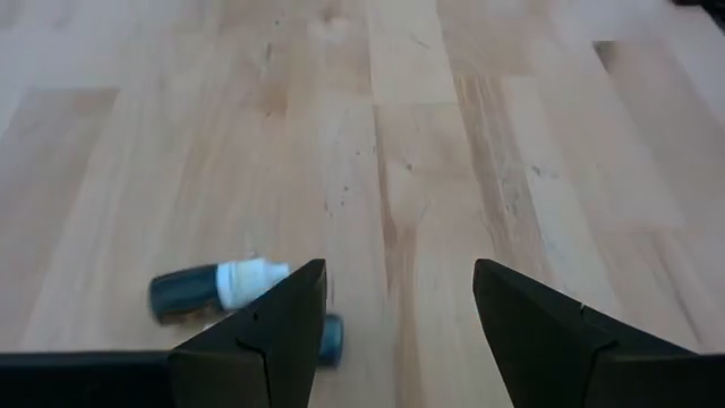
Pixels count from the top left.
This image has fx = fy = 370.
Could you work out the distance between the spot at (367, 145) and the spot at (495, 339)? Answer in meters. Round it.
About 0.12 meters
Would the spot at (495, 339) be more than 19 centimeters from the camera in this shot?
No
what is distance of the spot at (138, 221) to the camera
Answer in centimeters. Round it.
About 16 centimeters
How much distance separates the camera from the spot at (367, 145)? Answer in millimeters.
About 188 millimeters
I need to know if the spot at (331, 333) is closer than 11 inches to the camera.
Yes
